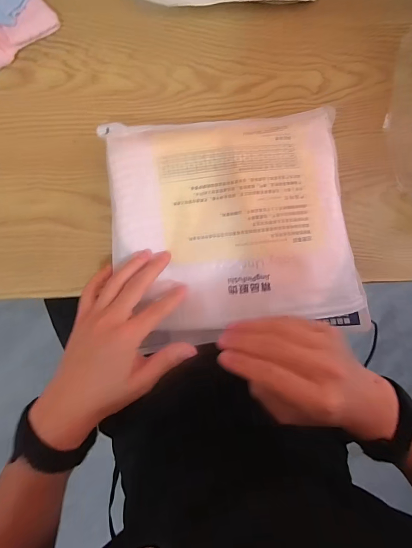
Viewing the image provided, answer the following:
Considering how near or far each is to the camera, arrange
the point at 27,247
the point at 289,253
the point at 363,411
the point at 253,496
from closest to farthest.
1. the point at 363,411
2. the point at 289,253
3. the point at 27,247
4. the point at 253,496

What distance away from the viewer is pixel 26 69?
346mm

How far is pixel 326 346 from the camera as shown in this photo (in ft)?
0.875

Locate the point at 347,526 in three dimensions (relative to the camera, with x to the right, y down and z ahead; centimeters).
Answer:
(18.0, 31.3, 46.8)

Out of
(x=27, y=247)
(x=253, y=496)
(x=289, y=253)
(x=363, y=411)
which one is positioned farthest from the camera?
(x=253, y=496)

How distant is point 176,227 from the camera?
335 millimetres

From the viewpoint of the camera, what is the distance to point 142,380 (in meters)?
0.292

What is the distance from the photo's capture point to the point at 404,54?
36.9 centimetres

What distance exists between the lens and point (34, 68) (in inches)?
13.64

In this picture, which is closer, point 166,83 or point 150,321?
point 150,321

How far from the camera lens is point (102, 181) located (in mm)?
368

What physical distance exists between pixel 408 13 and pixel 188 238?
1.451 feet

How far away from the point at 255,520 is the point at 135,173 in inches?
19.66

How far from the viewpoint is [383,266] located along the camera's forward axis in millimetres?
409

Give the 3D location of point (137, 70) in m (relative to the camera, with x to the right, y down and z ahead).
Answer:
(-0.091, -0.272, 0.360)

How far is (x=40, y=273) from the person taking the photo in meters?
0.360

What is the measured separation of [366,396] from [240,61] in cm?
41.4

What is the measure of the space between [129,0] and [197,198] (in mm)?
308

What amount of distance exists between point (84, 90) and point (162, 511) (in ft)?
1.891

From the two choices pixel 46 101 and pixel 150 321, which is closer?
pixel 150 321

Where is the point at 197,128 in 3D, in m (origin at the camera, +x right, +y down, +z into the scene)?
(-0.011, -0.173, 0.332)

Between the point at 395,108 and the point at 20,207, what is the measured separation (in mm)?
488

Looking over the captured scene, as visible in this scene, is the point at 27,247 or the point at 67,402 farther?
the point at 27,247
